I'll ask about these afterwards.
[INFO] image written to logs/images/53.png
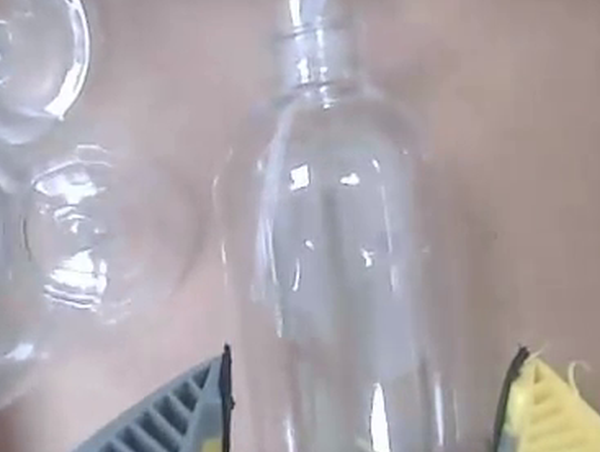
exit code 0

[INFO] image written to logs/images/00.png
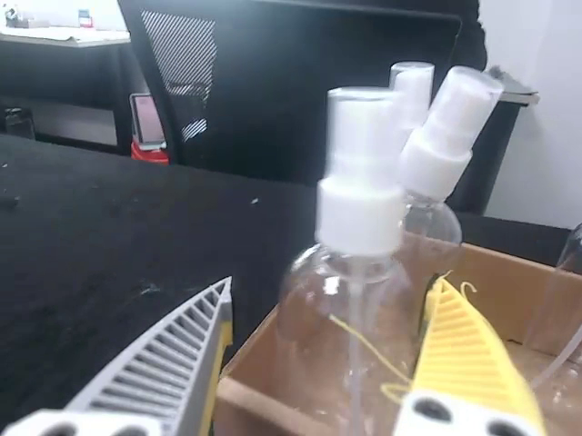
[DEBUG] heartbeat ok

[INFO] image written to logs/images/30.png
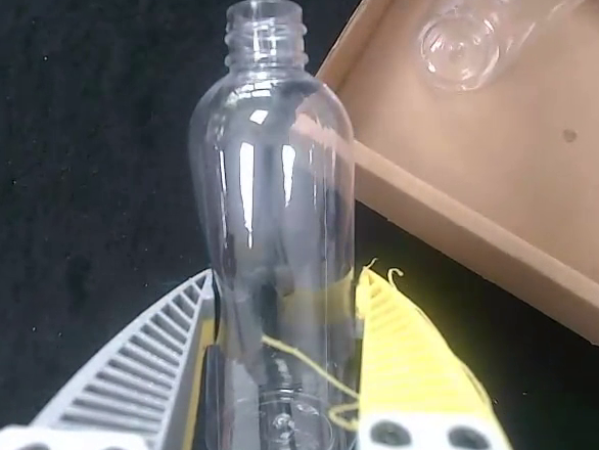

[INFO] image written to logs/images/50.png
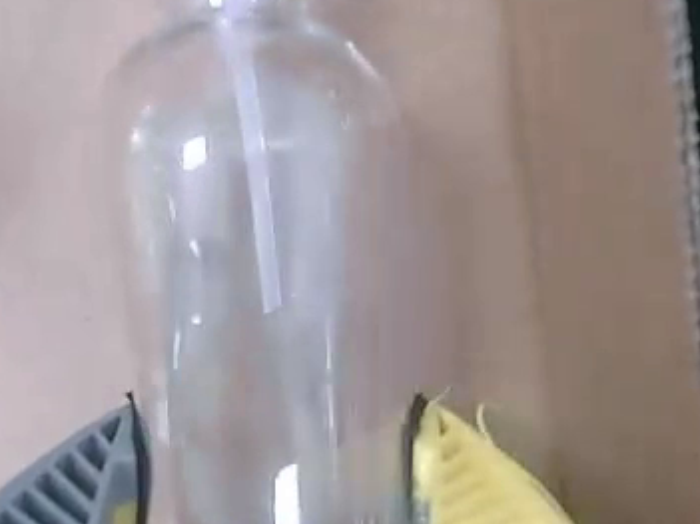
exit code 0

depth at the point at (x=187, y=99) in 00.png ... 0.613 m
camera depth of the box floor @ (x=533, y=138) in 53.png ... 0.156 m
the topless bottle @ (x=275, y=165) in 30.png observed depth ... 0.109 m
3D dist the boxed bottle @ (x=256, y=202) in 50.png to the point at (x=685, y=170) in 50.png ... 0.063 m
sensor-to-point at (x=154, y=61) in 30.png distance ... 0.213 m
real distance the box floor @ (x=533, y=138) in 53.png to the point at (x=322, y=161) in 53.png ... 0.044 m
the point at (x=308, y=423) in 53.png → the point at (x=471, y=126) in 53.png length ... 0.071 m
